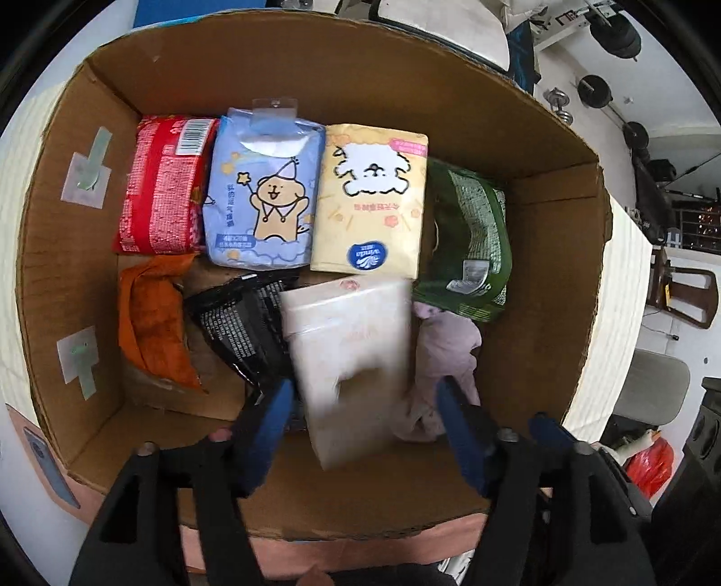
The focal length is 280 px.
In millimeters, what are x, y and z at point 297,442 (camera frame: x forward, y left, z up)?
(195, 51, -108)

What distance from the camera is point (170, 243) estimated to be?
5.54 inches

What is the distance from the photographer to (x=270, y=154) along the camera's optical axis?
135mm

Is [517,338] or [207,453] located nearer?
[207,453]

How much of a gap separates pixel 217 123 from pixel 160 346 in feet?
0.471

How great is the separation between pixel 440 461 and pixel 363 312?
5.46 inches

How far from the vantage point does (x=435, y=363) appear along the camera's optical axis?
188 millimetres

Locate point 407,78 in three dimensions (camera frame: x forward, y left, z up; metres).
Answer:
(0.107, -0.024, 0.118)

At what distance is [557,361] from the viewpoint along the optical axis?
0.158 meters

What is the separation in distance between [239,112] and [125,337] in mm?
146

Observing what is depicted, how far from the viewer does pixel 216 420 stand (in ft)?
0.632

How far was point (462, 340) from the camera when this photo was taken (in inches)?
7.48

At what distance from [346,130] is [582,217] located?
0.555 ft

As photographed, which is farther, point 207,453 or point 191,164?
point 191,164

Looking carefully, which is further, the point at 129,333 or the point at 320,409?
the point at 320,409

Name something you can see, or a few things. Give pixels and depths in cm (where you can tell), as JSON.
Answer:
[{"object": "chair", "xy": [654, 388]}, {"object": "yellow tissue pack", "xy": [374, 199], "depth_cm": 14.9}, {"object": "blue tissue pack", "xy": [264, 199], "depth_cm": 14.2}, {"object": "red pack", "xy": [158, 189], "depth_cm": 12.7}, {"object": "green bag", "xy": [473, 235], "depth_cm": 16.3}, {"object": "blurred white tissue pack", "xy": [352, 343], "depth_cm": 16.3}]

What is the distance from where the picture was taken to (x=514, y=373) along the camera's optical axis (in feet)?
0.641

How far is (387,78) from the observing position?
108 mm
